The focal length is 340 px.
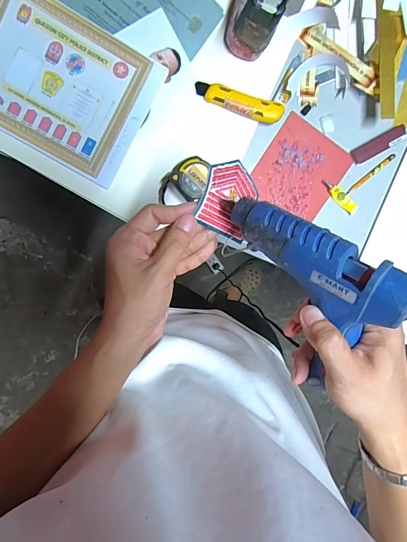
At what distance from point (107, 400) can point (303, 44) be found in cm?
60.9

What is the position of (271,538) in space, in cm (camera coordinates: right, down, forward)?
(4.0, 15.7, 20.0)

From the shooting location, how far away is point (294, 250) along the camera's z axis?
248 millimetres

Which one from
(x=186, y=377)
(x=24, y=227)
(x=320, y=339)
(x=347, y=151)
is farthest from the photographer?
(x=24, y=227)

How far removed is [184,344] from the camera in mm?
393

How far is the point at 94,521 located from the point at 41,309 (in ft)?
4.128

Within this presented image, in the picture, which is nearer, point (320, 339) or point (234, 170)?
point (320, 339)

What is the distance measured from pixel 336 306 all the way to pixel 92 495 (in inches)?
8.09

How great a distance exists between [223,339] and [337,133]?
16.30 inches

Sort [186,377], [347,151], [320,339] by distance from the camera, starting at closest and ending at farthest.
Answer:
[320,339], [186,377], [347,151]

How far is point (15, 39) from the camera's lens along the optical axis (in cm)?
51.6

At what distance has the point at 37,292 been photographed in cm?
130.9

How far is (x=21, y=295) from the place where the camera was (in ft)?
4.289

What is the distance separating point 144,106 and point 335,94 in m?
0.322

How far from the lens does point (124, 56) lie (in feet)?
1.758

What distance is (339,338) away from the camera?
9.46 inches

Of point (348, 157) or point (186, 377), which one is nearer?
point (186, 377)

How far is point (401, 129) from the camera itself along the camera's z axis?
586 millimetres

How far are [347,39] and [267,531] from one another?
684 millimetres

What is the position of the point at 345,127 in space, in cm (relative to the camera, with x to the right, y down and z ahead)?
(24.7, -24.9, 59.1)

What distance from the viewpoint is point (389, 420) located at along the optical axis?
0.832 feet

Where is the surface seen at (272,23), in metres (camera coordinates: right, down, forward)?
(0.094, -0.339, 0.466)

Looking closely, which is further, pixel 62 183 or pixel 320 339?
pixel 62 183
